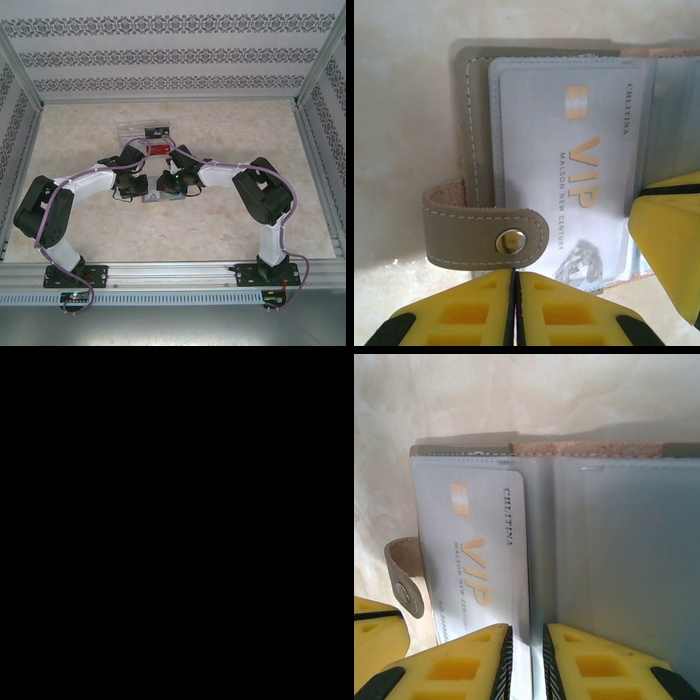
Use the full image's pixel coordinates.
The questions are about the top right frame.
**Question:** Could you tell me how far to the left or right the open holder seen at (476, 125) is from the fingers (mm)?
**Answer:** 14 mm to the left

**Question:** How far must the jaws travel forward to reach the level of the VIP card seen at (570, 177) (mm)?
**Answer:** 26 mm

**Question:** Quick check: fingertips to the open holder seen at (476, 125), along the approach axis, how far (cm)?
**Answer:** 2.6 cm

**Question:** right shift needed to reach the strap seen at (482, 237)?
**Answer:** No

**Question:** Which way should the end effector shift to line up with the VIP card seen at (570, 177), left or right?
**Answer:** Right

